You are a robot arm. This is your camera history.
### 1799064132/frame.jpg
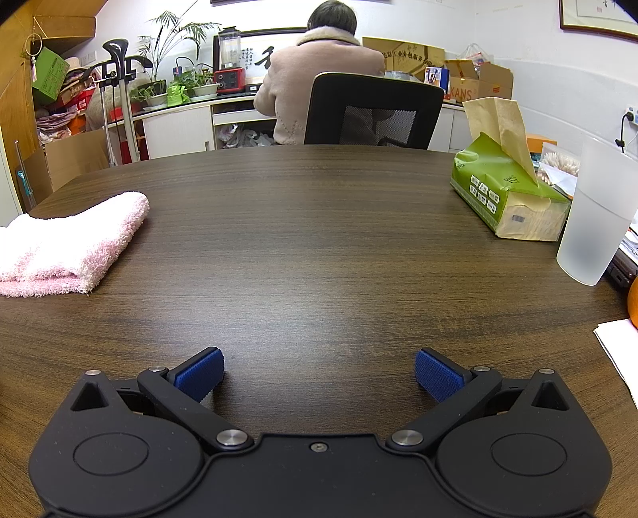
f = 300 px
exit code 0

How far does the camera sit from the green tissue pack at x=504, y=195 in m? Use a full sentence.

The green tissue pack at x=504, y=195 has a depth from the camera of 0.244m.

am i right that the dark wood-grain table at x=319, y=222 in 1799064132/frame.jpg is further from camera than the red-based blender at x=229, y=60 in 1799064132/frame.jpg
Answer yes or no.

no

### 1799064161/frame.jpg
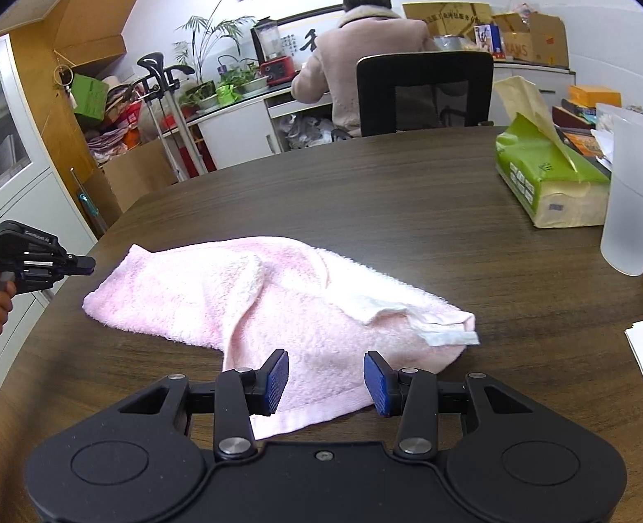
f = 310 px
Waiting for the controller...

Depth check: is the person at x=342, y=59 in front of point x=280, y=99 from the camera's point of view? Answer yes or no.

yes

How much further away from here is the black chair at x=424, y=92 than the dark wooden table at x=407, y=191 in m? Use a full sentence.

Behind the dark wooden table at x=407, y=191, at a greater camera distance, sits the black chair at x=424, y=92, by 0.415m.

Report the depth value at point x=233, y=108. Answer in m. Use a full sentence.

Seen from the camera, point x=233, y=108 lies at a depth of 1.465m.

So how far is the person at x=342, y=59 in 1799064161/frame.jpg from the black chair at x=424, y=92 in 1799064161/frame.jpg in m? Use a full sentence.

The person at x=342, y=59 in 1799064161/frame.jpg and the black chair at x=424, y=92 in 1799064161/frame.jpg are 0.328m apart.

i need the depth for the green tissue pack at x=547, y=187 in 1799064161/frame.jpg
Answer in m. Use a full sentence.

Relative to the camera, the green tissue pack at x=547, y=187 in 1799064161/frame.jpg sits at a depth of 0.227m.

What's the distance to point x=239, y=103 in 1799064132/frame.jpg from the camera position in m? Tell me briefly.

The camera sees point x=239, y=103 in 1799064132/frame.jpg at a depth of 1.362m.

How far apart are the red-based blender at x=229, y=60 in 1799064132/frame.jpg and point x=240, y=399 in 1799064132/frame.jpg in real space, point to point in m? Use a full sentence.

Going straight from the red-based blender at x=229, y=60 in 1799064132/frame.jpg to point x=240, y=399 in 1799064132/frame.jpg covers 2.016m.

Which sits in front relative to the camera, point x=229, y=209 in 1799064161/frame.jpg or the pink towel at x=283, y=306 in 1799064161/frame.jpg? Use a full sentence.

When point x=229, y=209 in 1799064161/frame.jpg and the pink towel at x=283, y=306 in 1799064161/frame.jpg are compared by distance to the camera, the closer is the pink towel at x=283, y=306 in 1799064161/frame.jpg.

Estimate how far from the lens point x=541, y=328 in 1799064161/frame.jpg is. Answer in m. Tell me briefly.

Point x=541, y=328 in 1799064161/frame.jpg sits 0.177m from the camera.

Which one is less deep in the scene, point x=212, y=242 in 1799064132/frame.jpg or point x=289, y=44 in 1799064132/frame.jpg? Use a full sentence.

Of the two, point x=212, y=242 in 1799064132/frame.jpg and point x=289, y=44 in 1799064132/frame.jpg, the one nearest the camera is point x=212, y=242 in 1799064132/frame.jpg.

